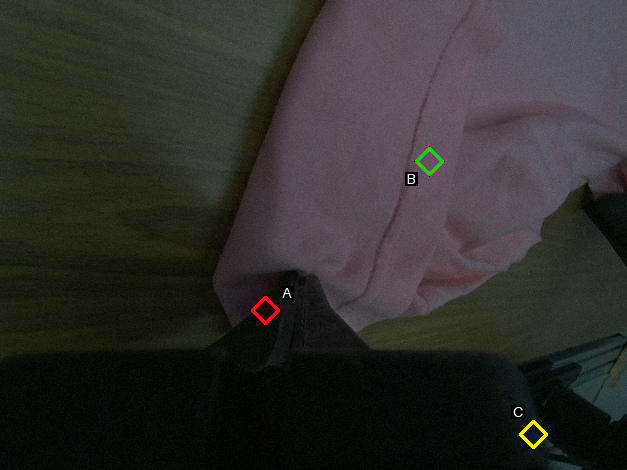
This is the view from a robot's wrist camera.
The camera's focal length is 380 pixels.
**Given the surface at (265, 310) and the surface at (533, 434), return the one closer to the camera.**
the surface at (533, 434)

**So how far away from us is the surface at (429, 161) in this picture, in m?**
0.153 metres

